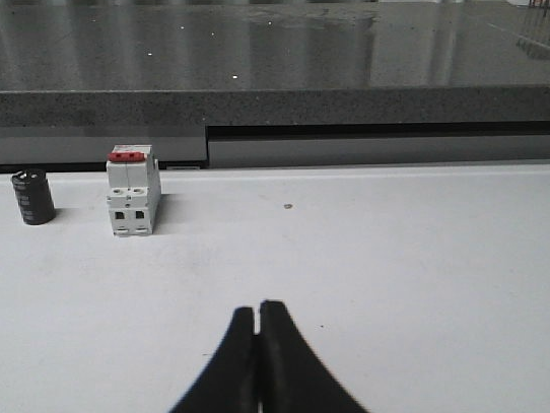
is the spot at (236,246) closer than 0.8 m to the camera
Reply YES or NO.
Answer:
YES
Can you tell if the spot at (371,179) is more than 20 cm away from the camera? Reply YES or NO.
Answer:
YES
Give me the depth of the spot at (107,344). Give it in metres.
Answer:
0.341
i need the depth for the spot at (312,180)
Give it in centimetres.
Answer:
56.1
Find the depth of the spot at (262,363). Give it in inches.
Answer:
3.5
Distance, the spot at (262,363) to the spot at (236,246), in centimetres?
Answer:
35.8
